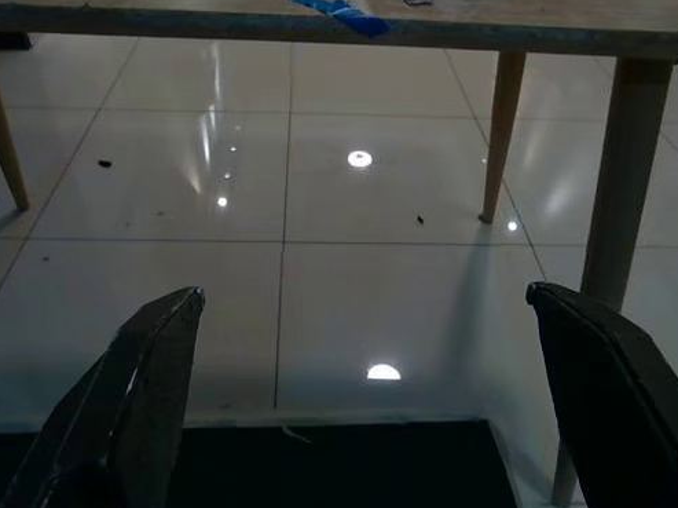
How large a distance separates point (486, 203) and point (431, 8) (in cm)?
92.7

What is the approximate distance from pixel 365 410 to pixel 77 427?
0.907 metres

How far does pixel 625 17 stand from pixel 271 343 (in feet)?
2.617

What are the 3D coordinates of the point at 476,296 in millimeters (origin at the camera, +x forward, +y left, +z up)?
(1138, -275, -85)

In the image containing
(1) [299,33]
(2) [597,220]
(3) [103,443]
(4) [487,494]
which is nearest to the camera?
(3) [103,443]

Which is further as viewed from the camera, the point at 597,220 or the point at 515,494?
the point at 515,494

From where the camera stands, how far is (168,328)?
91mm

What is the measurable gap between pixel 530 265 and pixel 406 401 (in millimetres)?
444

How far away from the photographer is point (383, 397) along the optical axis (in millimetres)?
965

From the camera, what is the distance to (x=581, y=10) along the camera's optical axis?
37.4 centimetres

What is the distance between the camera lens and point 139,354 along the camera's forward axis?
0.082 meters

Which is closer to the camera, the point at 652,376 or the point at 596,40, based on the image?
the point at 652,376

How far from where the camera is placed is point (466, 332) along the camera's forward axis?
1076 millimetres

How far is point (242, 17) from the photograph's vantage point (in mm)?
348

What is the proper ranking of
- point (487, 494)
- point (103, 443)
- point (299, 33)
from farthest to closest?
point (487, 494), point (299, 33), point (103, 443)

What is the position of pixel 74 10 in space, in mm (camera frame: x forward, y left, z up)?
(343, 168, 154)

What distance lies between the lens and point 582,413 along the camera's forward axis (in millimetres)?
90

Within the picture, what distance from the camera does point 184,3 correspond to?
0.354 m

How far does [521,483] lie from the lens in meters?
0.877

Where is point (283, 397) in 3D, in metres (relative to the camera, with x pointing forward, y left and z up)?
(0.952, 0.093, -0.239)

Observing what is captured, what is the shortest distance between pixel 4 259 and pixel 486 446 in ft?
3.254

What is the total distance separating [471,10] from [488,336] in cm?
79.5

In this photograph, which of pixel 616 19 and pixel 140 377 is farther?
pixel 616 19
